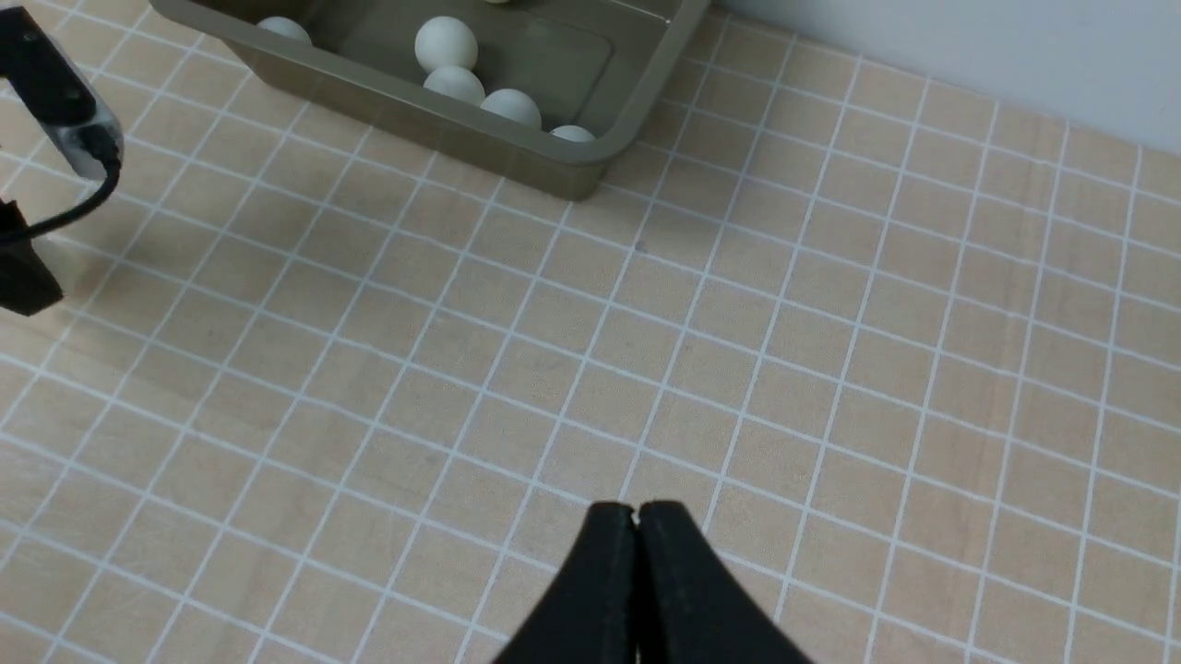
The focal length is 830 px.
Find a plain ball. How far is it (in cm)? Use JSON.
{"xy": [445, 40], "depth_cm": 54.3}
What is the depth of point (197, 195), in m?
0.529
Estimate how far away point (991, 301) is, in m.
0.510
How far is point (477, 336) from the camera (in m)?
0.494
